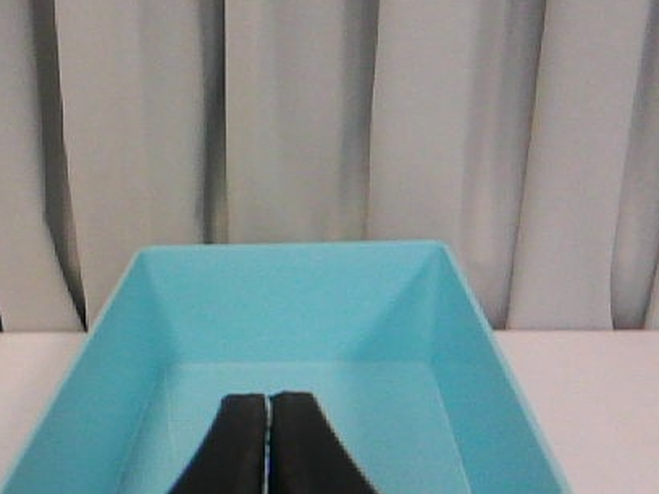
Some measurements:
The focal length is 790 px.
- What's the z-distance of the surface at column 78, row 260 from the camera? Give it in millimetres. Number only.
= 669
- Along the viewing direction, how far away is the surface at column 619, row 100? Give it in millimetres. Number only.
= 598
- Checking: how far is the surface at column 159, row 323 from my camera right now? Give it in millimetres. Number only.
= 604
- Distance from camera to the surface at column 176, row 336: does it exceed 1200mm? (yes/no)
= no
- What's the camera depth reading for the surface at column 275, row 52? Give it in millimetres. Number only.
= 587
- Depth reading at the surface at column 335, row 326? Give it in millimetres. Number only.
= 612
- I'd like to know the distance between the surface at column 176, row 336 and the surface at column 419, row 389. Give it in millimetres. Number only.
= 189
